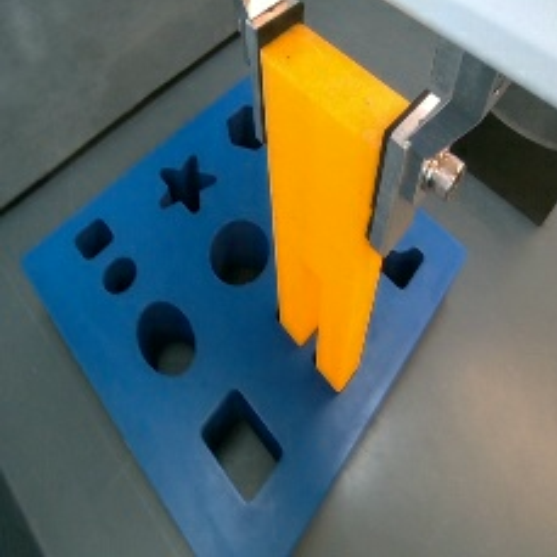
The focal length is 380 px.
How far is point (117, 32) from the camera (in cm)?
38.1
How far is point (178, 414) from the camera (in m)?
0.22
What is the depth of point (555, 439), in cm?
27.4
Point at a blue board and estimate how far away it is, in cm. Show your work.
Location: (173, 261)
Edge pixels: (81, 212), (366, 424)
Size in the image = √((366 - 81)² + (424 - 212)²) = 355 px
Physical size ≈ 23.0 cm
Depth = focal length × physical size / size in the image = 380 × 23.0 / 355 = 24.6 cm
